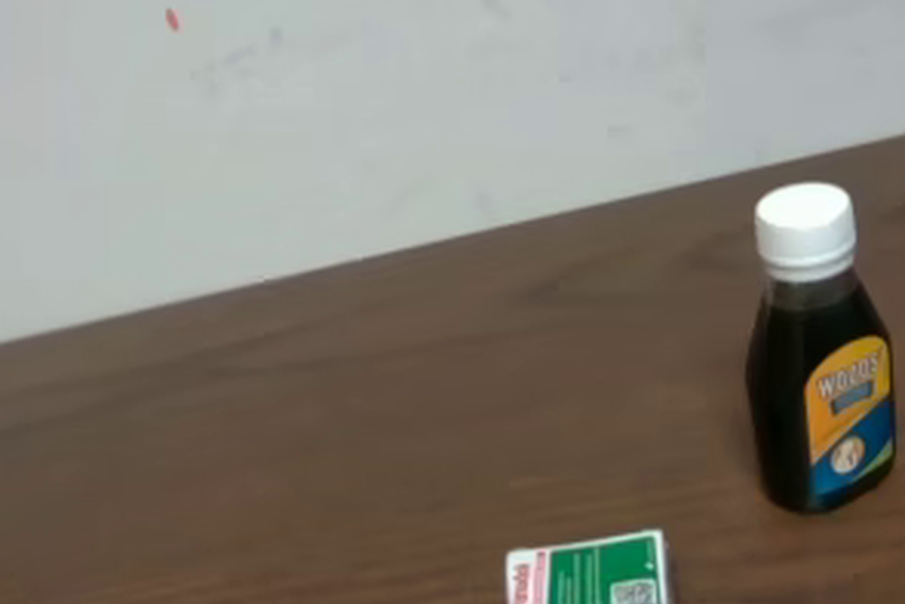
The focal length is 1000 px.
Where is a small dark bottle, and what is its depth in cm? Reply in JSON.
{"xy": [820, 341], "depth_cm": 31.5}
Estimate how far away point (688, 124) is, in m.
0.60
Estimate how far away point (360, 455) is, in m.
0.45
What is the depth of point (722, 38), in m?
0.57
